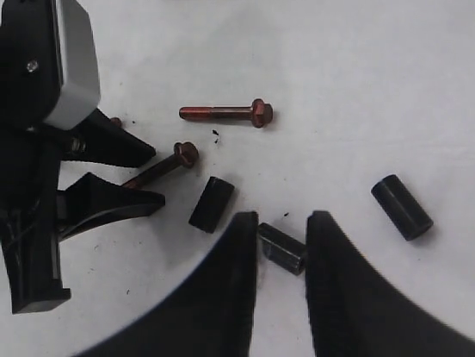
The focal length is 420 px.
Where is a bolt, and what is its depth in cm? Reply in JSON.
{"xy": [259, 113], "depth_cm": 28.0}
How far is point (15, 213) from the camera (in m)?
0.198
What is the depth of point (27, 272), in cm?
18.9
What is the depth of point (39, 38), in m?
0.173
